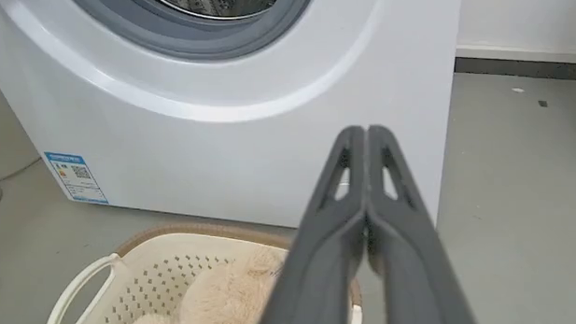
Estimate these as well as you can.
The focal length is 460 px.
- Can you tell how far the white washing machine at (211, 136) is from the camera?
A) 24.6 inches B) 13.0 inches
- A)
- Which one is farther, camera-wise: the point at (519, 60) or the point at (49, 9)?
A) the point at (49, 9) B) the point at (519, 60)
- B)
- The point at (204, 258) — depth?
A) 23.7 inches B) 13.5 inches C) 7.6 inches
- A)
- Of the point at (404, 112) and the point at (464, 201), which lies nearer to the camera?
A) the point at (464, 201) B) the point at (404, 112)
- B)
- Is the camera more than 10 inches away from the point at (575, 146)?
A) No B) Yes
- B)
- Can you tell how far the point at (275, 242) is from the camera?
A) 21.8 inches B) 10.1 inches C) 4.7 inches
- A)
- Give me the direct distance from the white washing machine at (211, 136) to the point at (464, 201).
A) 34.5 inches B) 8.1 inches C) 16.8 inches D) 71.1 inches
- C)
